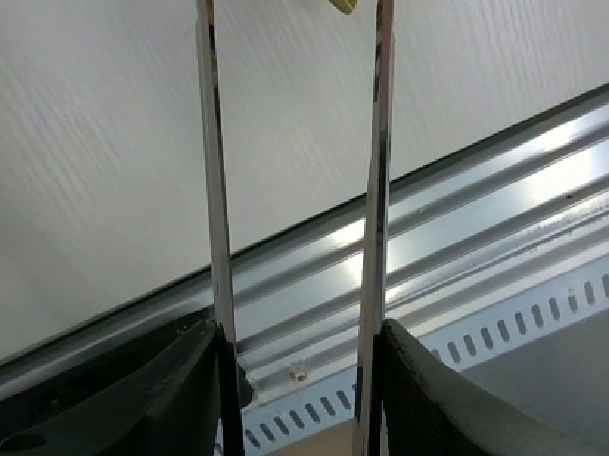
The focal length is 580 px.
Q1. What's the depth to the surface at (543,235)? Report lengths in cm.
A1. 32.8 centimeters

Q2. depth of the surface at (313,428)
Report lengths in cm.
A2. 37.0 centimeters

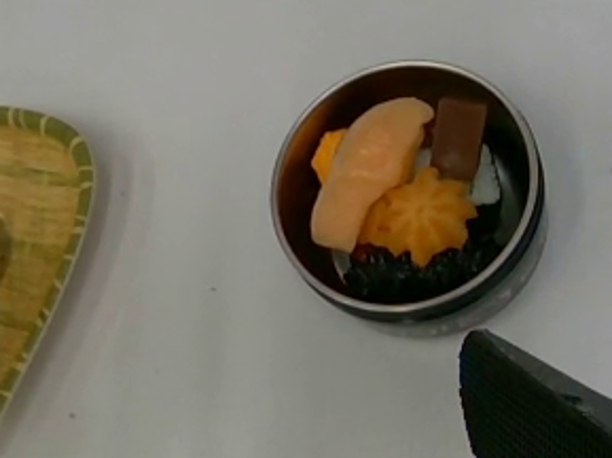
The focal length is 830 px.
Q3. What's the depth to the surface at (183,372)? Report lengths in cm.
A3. 44.3 centimeters

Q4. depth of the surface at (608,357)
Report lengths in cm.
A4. 37.8 centimeters

